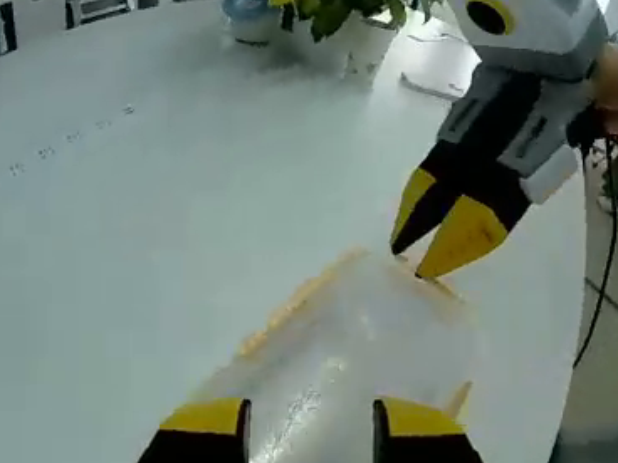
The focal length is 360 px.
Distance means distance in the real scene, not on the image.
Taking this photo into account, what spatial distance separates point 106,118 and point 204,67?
215 millimetres

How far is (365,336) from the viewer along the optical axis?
10.44 inches

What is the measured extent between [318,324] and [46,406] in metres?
0.217

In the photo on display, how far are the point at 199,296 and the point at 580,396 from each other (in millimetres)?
1596

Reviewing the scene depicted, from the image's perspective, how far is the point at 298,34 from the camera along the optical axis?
0.619 m

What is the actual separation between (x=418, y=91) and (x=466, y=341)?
54.1cm

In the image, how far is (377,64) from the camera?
57.9 centimetres

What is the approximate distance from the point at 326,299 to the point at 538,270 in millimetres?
267

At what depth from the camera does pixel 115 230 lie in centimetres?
28.9

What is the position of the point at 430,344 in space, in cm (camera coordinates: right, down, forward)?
(10.0, 9.3, 26.9)

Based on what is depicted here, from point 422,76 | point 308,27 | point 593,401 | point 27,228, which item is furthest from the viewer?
point 593,401

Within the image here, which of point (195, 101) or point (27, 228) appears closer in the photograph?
point (27, 228)

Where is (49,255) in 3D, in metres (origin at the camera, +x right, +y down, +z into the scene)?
(-0.231, 0.021, 0.254)

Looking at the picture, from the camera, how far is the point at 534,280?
1.124 feet

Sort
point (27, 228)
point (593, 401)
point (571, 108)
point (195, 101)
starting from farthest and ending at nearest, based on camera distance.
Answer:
1. point (593, 401)
2. point (195, 101)
3. point (27, 228)
4. point (571, 108)

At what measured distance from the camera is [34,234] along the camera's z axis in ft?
0.871

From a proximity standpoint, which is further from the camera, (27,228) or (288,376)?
(27,228)

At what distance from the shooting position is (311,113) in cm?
49.4

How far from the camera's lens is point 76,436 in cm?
16.7

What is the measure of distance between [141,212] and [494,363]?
348mm

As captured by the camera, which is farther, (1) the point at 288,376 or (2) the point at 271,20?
(2) the point at 271,20

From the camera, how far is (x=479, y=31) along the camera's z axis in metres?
0.151

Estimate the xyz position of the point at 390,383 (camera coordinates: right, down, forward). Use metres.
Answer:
(0.060, 0.112, 0.240)
